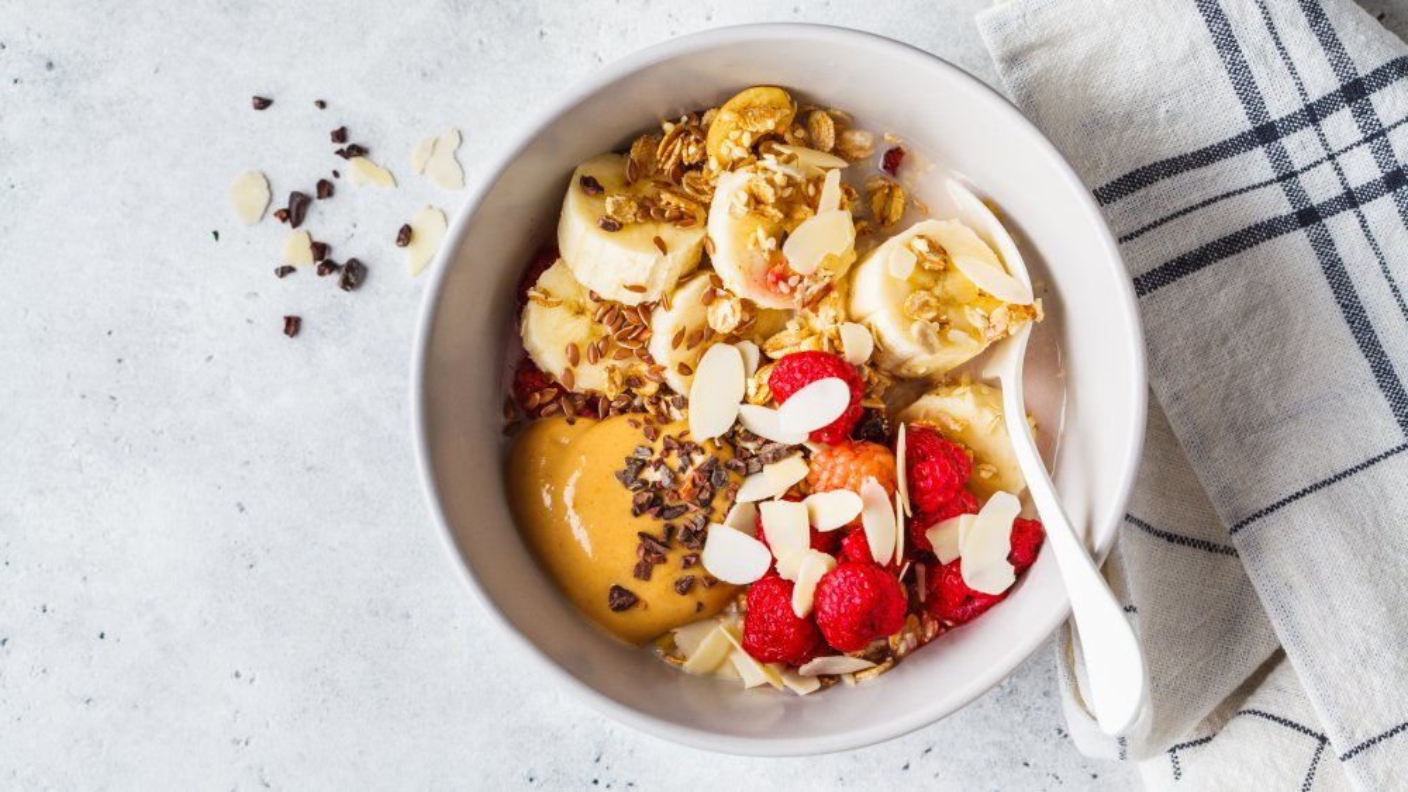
How much distance separates the camera from the spot at (699, 82)?
[1] 18.8 cm
[2] 31.8 cm
2
Find the depth of the raspberry located at (858, 605).
[1] 108.6 cm
[2] 46.5 cm
[3] 71.0 cm
[4] 30.4 cm
4
Guess how far the sliced almond located at (991, 545) is from the lens.
[1] 31.4 cm
[2] 17.7 cm
1
